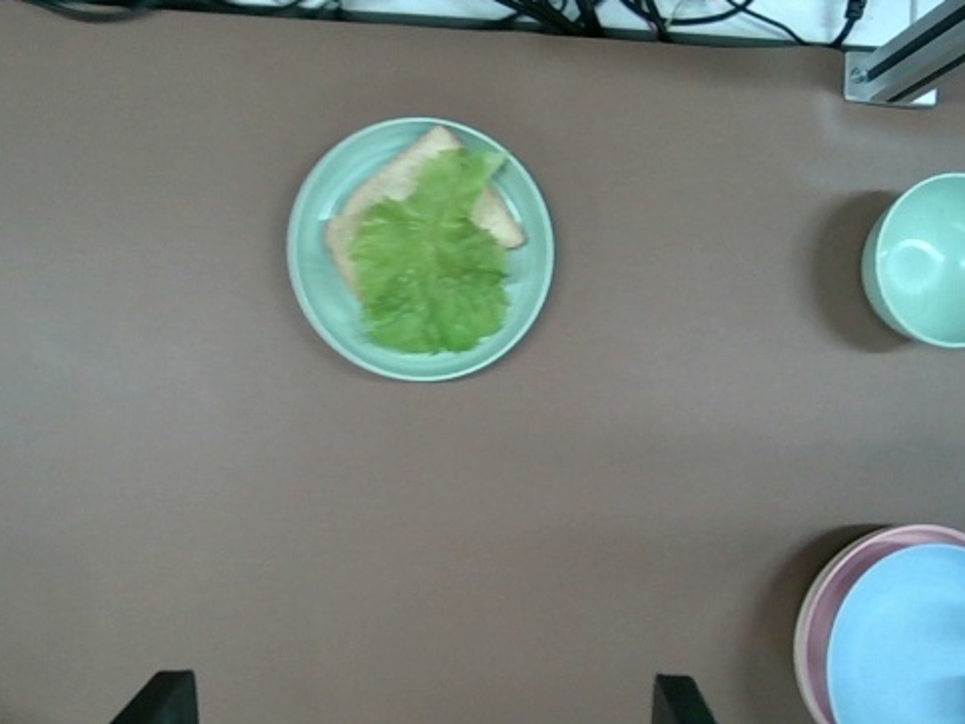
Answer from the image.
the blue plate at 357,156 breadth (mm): 199
